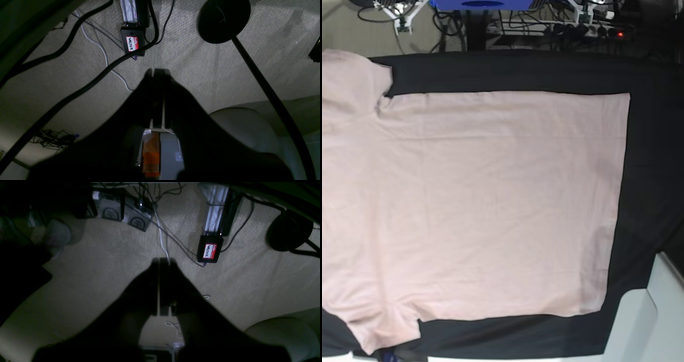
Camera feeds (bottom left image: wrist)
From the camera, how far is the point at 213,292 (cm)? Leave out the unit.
30.5
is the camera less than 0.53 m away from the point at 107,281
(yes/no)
yes
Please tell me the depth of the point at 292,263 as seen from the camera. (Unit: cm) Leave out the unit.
24.4
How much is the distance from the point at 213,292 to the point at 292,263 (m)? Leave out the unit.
0.149
